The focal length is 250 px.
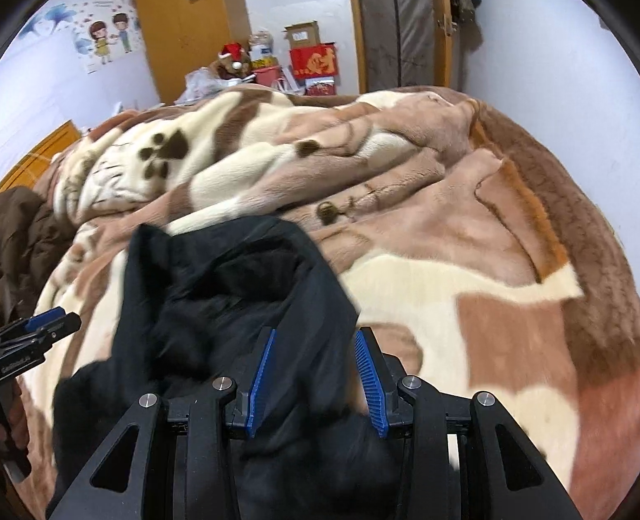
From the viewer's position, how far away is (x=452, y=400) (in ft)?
0.23

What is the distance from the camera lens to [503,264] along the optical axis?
26.5cm

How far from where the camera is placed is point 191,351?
0.19m

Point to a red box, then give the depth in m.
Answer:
(315, 62), 1.736 m

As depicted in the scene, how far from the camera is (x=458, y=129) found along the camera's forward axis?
1.274 feet

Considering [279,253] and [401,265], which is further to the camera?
[401,265]

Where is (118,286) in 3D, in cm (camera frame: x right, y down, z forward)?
(-34.2, 4.2, 33.0)

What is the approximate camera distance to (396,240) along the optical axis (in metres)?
0.32

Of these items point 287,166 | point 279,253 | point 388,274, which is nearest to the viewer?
point 279,253

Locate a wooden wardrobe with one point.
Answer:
(184, 39)

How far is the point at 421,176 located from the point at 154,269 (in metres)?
0.40

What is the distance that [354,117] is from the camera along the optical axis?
1.221 feet

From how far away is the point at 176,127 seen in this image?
0.40 m

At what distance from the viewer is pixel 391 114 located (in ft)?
1.19

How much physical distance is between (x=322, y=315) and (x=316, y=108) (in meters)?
0.45

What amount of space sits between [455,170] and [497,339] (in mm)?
311

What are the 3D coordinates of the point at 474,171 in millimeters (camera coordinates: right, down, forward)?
(282, -164, 383)

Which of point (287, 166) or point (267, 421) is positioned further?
point (287, 166)

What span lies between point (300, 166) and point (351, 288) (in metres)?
0.18
